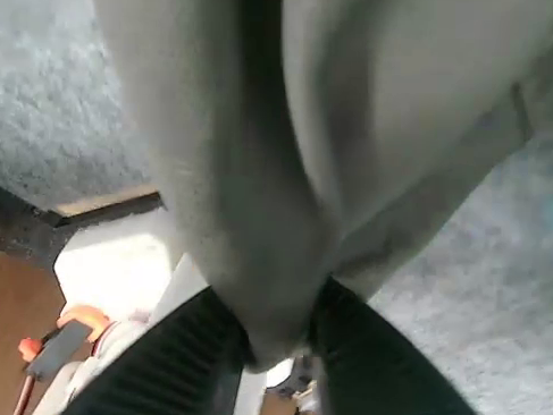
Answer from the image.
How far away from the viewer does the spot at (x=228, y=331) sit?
0.109 m
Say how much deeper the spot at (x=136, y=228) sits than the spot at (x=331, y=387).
0.105 m
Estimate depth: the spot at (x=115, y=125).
0.180 m
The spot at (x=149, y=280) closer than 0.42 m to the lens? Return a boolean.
true
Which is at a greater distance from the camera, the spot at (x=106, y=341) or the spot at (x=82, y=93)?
the spot at (x=106, y=341)
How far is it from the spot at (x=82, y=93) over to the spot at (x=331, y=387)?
0.131 m
